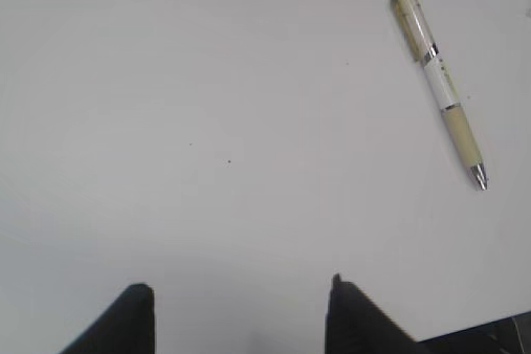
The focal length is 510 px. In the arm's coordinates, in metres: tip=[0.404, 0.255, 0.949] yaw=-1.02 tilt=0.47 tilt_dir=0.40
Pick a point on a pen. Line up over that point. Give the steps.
Pen: at (404, 1)
Where the gripper would land: (211, 268)
Offset right in the image ≈ 0.119 m
Offset up in the image ≈ 0.167 m
Image right, in the arm's axes = (cos(yaw), sin(yaw)) = (cos(-1.02), sin(-1.02)) = (0.523, -0.852)
Image up, in the arm's axes = (-sin(yaw), cos(yaw)) = (0.852, 0.523)
Move = offset right × image right + offset up × image up = 0.119 × (0.523, -0.852) + 0.167 × (0.852, 0.523) = (0.205, -0.014) m
Goal = tip + move = (0.404, 0.255) + (0.205, -0.014) = (0.609, 0.241) m
Distance to move = √(0.205² + (-0.014)²) = 0.205 m
Lined up before the move (within 0.02 m)? 0.205 ≥ 0.02, so no
